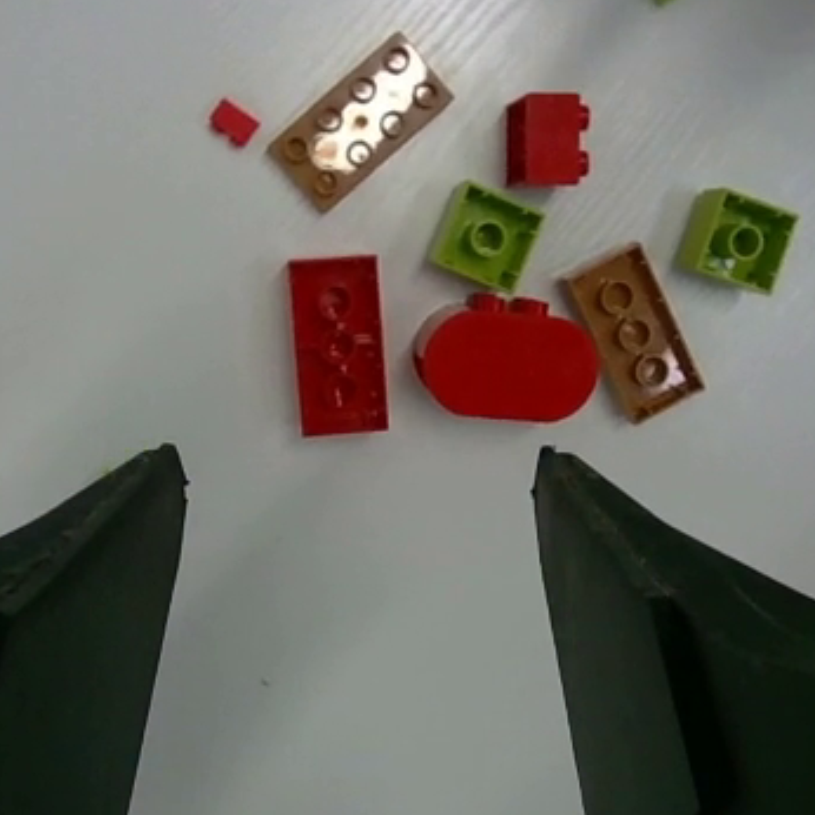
**Question:** Please determine whether the red flat brick at column 340, row 345 exceeds 0.12 m in straight-line distance from the gripper's fingertips.
**Answer:** yes

**Question:** Is it true that advancing the gripper 0.097 m would make its fingertips undershoot the orange-brown brick at column 361, row 121?
**Answer:** yes

